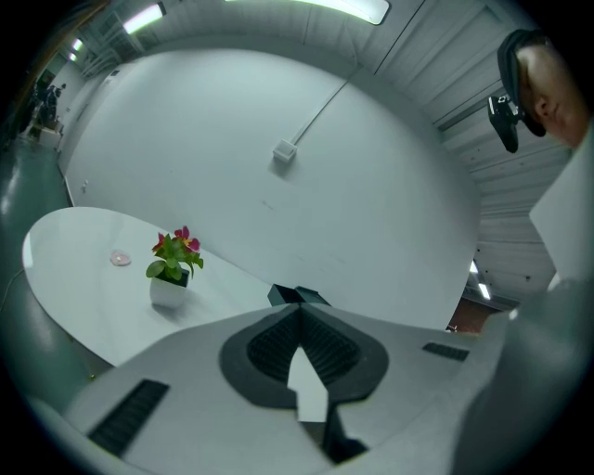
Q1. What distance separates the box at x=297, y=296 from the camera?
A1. 551 millimeters

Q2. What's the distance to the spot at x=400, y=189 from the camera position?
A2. 716 millimeters

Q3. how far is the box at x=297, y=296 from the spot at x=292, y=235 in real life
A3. 272 millimeters

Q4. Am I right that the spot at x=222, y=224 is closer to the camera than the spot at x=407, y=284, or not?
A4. Yes

